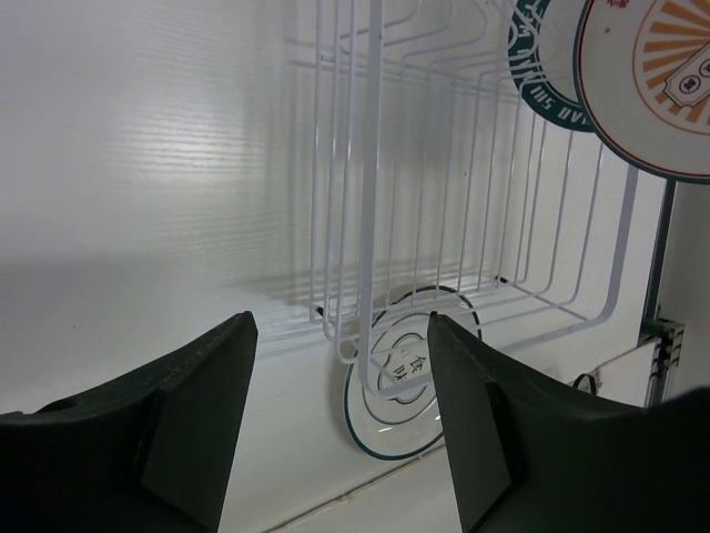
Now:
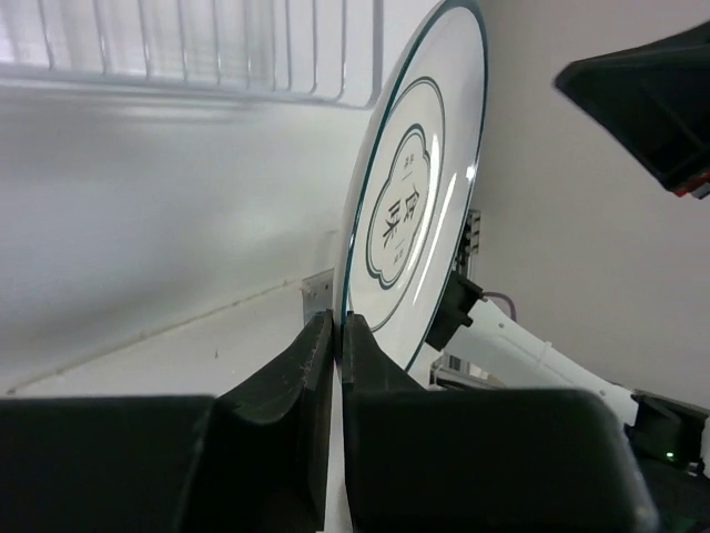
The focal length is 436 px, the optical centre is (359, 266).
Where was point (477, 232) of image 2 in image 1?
[679, 346]
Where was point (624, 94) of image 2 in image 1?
moved
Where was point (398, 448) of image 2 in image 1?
on the gripper
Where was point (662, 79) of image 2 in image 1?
moved
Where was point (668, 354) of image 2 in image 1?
out of view
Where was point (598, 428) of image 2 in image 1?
on the gripper
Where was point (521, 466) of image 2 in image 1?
on the gripper
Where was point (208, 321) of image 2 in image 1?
hidden
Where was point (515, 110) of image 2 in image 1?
out of view
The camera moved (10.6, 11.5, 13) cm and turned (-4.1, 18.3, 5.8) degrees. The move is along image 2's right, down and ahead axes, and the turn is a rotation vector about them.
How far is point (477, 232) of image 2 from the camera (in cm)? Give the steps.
Match in image 1: (679, 346)
Lens distortion: small
Without the rotation = (679, 346) rotated by (4.1, -18.3, -5.8) degrees = (503, 283)
Parallax in y = 283 − 232 = 51 px
Pixels from centre = 283 − 266 = 17 px
Depth = (focal length × move down − pixels from centre × move ahead) / parallax = (436 × 11.5 − 17 × 13) / 51 = (5014 − 221) / 51 = 4793 / 51 = 94.0 cm
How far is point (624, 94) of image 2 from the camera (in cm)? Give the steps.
Match in image 1: it moved, so can't triangulate
Estimated depth ≈ 20.9 cm
